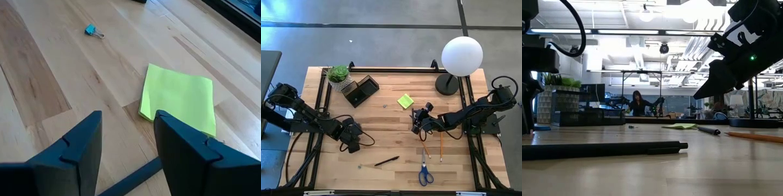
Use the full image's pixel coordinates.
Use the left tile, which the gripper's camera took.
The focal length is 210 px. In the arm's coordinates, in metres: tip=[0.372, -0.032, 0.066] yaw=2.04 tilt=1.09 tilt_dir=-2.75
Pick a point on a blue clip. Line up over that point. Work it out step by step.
Blue clip: pixel (91, 30)
Where the gripper would land: (109, 171)
Error right in the picture ~ -0.026 m
Error up in the picture ~ 0.171 m
Picture right, in the arm's axes = (cos(yaw), sin(yaw)) = (cos(2.04), sin(2.04)) = (-0.452, 0.892)
Picture up, in the arm's axes = (-sin(yaw), cos(yaw)) = (-0.892, -0.452)
Move = error right * picture right + error up * picture up = -0.026 * (-0.452, 0.892) + 0.171 * (-0.892, -0.452) = (-0.141, -0.100) m
Target = tip + move = (0.372, -0.032) + (-0.141, -0.100) = (0.231, -0.132) m
Length of the move = sqrt((-0.141)**2 + (-0.100)**2) = 0.173 m
Lined up already (within 0.02 m)? 0.173 >= 0.02, so no
